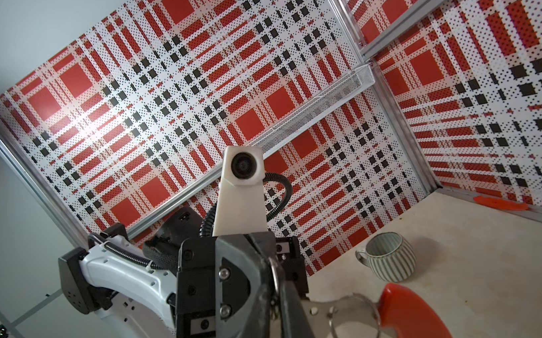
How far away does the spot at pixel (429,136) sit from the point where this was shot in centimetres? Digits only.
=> 65.2
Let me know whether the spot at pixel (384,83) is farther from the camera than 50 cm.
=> Yes
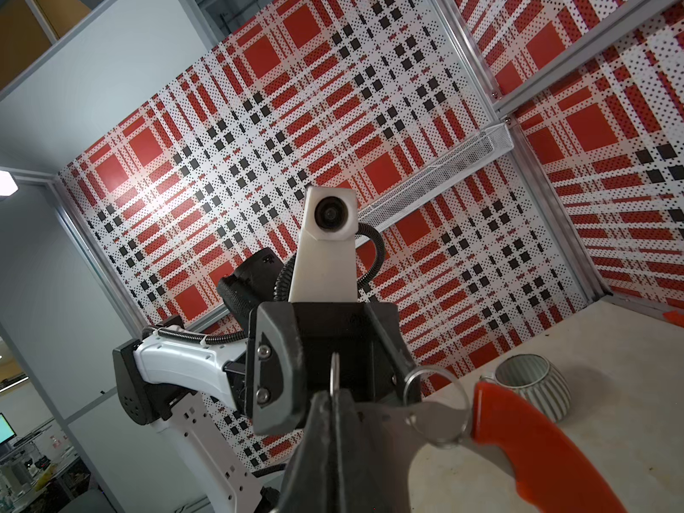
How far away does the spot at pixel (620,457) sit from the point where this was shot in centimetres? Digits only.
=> 38.8
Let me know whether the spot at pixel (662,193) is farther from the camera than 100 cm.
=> No
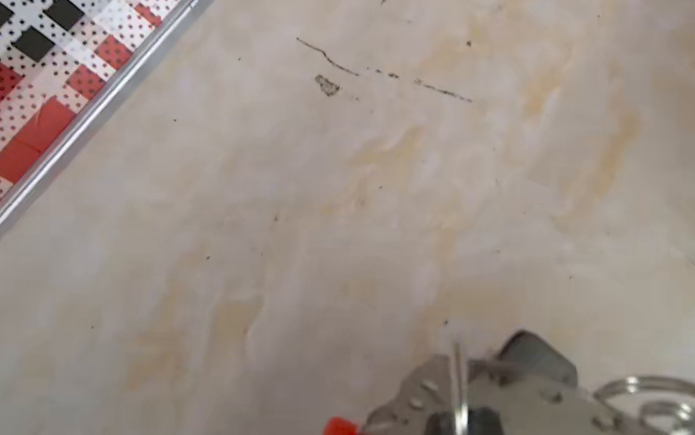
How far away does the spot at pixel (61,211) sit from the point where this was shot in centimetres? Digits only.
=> 40.8
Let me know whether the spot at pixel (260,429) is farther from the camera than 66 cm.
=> No
